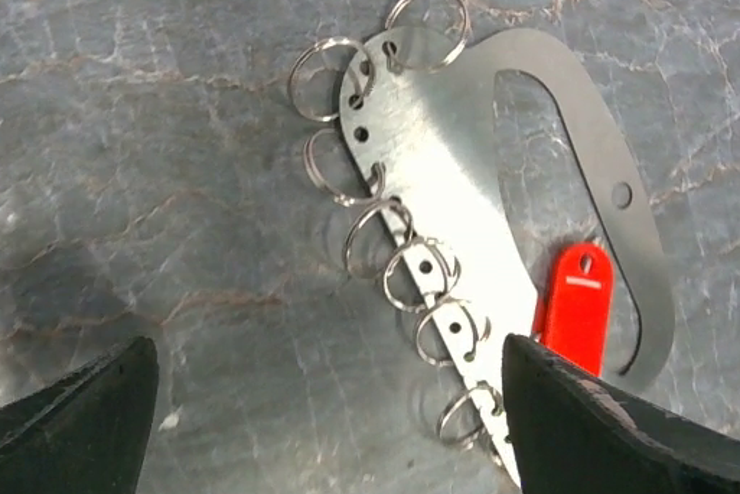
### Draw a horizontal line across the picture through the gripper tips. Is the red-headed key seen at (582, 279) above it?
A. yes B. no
A.

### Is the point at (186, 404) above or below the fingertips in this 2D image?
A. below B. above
A.

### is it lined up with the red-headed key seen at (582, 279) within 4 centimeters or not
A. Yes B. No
B.

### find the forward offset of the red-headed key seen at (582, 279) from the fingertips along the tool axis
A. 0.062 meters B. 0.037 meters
B.

